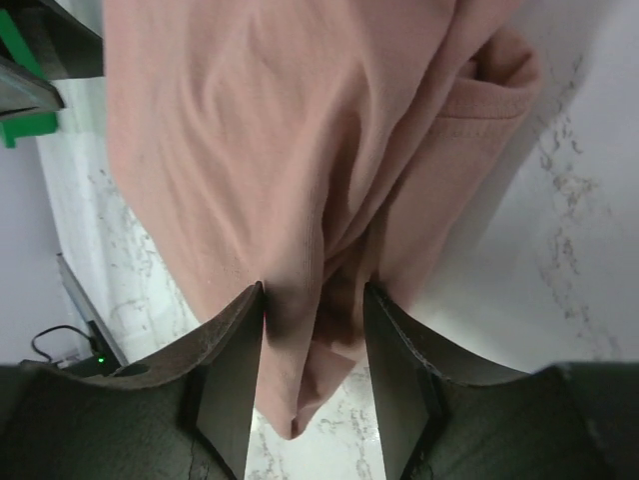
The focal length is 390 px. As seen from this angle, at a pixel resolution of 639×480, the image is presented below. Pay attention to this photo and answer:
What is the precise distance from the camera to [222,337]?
0.310 ft

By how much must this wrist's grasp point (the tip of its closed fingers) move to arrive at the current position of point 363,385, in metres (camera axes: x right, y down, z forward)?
(0.025, 0.050, 0.042)

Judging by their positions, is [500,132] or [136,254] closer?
[500,132]

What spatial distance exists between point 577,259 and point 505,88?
0.169ft

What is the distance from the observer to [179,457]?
6.5 cm

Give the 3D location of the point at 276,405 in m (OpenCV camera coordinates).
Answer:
(-0.017, 0.067, 0.159)

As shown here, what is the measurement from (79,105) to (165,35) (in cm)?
32.0

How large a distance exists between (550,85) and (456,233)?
0.169 ft

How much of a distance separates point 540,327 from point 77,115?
490 millimetres

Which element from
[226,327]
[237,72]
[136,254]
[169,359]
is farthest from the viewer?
[136,254]

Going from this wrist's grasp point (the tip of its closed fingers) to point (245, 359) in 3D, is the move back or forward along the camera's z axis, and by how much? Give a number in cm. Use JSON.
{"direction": "back", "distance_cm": 3.8}

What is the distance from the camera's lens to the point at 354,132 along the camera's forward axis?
106 millimetres

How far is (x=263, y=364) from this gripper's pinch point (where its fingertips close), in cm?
3.5

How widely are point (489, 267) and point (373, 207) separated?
0.149 ft

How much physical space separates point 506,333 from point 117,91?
0.232m

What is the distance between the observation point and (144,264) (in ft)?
1.303

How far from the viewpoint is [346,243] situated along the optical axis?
0.411 ft

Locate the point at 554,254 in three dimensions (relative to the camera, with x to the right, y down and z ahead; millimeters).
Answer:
(69, 4, 112)

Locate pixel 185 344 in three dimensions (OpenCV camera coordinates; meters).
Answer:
(-0.031, 0.024, 0.091)

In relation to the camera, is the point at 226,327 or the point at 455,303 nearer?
the point at 226,327

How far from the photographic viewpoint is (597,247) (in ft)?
0.341

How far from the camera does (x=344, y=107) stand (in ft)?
0.338

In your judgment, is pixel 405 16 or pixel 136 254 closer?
pixel 405 16

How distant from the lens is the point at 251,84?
13.3 centimetres

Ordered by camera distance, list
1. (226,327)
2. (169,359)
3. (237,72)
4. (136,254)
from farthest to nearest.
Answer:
1. (136,254)
2. (237,72)
3. (226,327)
4. (169,359)

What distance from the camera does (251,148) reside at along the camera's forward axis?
0.469ft

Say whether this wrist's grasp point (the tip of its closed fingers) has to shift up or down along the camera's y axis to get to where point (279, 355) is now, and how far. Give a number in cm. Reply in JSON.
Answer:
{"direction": "down", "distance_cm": 2.2}
